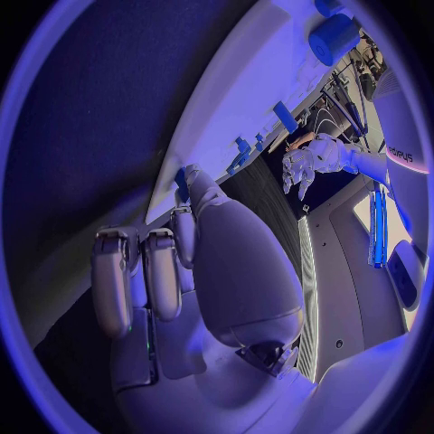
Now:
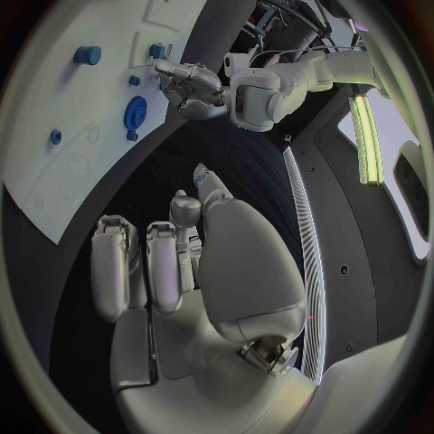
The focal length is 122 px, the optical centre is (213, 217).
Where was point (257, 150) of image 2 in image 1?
[278, 212]
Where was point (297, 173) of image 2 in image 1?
[309, 242]
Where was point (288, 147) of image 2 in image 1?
[304, 217]
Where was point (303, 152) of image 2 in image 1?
[317, 225]
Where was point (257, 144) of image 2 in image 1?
[279, 206]
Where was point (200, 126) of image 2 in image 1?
[239, 174]
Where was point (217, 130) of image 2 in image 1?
[251, 183]
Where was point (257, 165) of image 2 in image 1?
[277, 227]
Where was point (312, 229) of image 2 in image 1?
[314, 299]
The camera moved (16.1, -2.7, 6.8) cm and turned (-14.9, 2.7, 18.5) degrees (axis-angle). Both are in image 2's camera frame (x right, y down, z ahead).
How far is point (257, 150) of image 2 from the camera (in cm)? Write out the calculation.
In image 1: (278, 212)
Lens distortion: too large to triangulate
Estimated depth ≈ 158.9 cm
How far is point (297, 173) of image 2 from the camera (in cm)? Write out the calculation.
In image 1: (309, 242)
Lens distortion: too large to triangulate
Estimated depth ≈ 187.0 cm
